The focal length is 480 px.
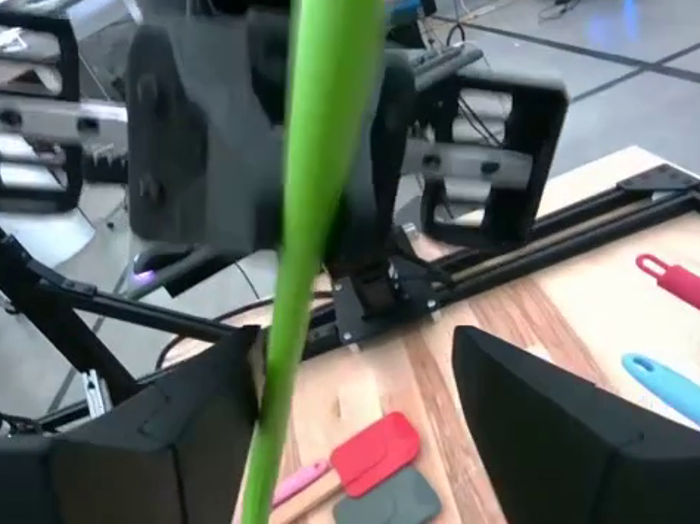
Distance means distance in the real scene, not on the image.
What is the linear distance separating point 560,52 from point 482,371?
156.04 inches

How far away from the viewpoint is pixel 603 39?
3.378 metres

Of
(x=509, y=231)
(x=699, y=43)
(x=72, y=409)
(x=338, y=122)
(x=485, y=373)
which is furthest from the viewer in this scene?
(x=699, y=43)

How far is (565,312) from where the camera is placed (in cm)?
51.7

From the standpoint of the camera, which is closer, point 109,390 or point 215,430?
point 215,430

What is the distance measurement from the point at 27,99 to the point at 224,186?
90 millimetres

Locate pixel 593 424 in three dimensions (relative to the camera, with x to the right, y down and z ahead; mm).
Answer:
(32, 21, 65)

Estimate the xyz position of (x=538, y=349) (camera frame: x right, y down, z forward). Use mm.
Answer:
(187, 88, 491)

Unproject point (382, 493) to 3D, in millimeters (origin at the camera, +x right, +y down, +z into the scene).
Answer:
(27, 202, 417)

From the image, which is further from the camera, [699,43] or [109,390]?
[699,43]

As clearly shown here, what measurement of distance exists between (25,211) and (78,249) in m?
4.625

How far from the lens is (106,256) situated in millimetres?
3723

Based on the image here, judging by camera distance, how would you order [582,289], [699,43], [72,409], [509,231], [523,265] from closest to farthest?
[509,231] → [582,289] → [523,265] → [72,409] → [699,43]

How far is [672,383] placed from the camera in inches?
12.24

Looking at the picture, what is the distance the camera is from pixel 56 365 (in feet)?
8.569

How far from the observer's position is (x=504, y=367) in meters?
0.084

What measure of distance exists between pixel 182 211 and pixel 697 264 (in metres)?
0.544

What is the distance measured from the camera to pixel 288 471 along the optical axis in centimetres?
48.0

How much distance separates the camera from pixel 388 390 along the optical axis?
0.519 meters

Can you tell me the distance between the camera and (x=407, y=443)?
44.9 cm

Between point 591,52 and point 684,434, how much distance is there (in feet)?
12.549

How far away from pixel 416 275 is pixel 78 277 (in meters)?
3.742

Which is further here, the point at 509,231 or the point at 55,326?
the point at 55,326
